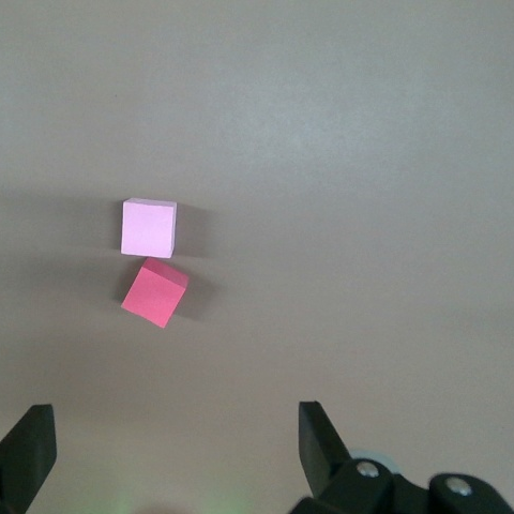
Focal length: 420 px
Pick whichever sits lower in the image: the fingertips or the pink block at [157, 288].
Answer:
The fingertips.
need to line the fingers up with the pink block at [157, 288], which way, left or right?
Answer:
left
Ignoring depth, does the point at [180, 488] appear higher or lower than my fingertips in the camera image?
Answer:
Lower.
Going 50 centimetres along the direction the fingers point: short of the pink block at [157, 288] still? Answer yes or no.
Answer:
No.
